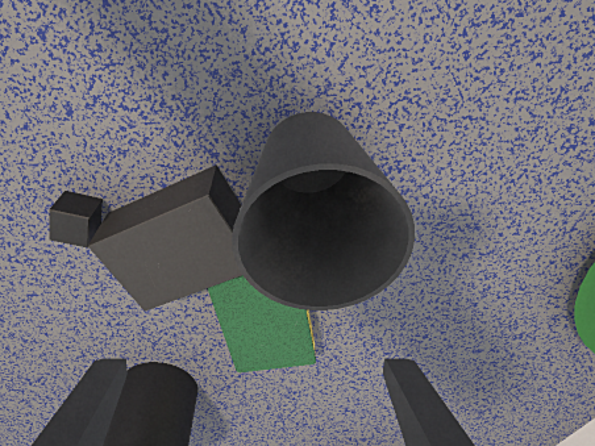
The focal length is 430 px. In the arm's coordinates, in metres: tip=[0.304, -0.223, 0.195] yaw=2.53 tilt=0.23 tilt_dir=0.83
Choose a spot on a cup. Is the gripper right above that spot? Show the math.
Cup: pixel (320, 219)
Spot straight below the gripper: (268, 97)
Offset right in the picture ≈ 0.037 m
Offset up in the picture ≈ -0.072 m
Picture right, in the arm's axes = (cos(yaw), sin(yaw)) = (cos(2.53), sin(2.53)) = (-0.819, 0.574)
Picture up, in the arm's axes = (-sin(yaw), cos(yaw)) = (-0.574, -0.819)
Move = offset right × picture right + offset up × picture up = 0.037 × (-0.819, 0.574) + (-0.072) × (-0.574, -0.819) = (0.011, 0.080) m
New position = tip + move = (0.304, -0.223) + (0.011, 0.080) = (0.315, -0.143) m
Distance to move = √(0.011² + 0.080²) = 0.081 m
Lined up (within 0.02 m)? 0.081 ≥ 0.02, so no
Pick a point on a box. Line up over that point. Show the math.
Box: pixel (171, 240)
Spot straight below the gripper: (268, 97)
Offset right in the picture ≈ -0.062 m
Offset up in the picture ≈ -0.085 m
Picture right, in the arm's axes = (cos(yaw), sin(yaw)) = (cos(2.53), sin(2.53)) = (-0.819, 0.574)
Picture up, in the arm's axes = (-sin(yaw), cos(yaw)) = (-0.574, -0.819)
Move = offset right × picture right + offset up × picture up = -0.062 × (-0.819, 0.574) + (-0.085) × (-0.574, -0.819) = (0.100, 0.034) m
New position = tip + move = (0.304, -0.223) + (0.100, 0.034) = (0.404, -0.189) m
Distance to move = √(0.100² + 0.034²) = 0.106 m
Lined up to begin with (within 0.02 m)? 0.106 ≥ 0.02, so no
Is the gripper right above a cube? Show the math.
Cube: pixel (75, 219)
Spot straight below the gripper: (268, 97)
Offset right in the picture ≈ -0.133 m
Offset up in the picture ≈ -0.081 m
Picture right, in the arm's axes = (cos(yaw), sin(yaw)) = (cos(2.53), sin(2.53)) = (-0.819, 0.574)
Picture up, in the arm's axes = (-sin(yaw), cos(yaw)) = (-0.574, -0.819)
Move = offset right × picture right + offset up × picture up = -0.133 × (-0.819, 0.574) + (-0.081) × (-0.574, -0.819) = (0.155, -0.010) m
New position = tip + move = (0.304, -0.223) + (0.155, -0.010) = (0.459, -0.233) m
Distance to move = √(0.155² + (-0.010)²) = 0.155 m
Lined up (within 0.02 m)? 0.155 ≥ 0.02, so no
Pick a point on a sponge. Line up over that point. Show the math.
Sponge: pixel (261, 328)
Spot straight below the gripper: (268, 97)
Offset right in the picture ≈ -0.002 m
Offset up in the picture ≈ -0.183 m
Picture right, in the arm's axes = (cos(yaw), sin(yaw)) = (cos(2.53), sin(2.53)) = (-0.819, 0.574)
Picture up, in the arm's axes = (-sin(yaw), cos(yaw)) = (-0.574, -0.819)
Move = offset right × picture right + offset up × picture up = -0.002 × (-0.819, 0.574) + (-0.183) × (-0.574, -0.819) = (0.107, 0.149) m
New position = tip + move = (0.304, -0.223) + (0.107, 0.149) = (0.411, -0.074) m
Distance to move = √(0.107² + 0.149²) = 0.183 m
Lined up to begin with (within 0.02 m)? 0.183 ≥ 0.02, so no
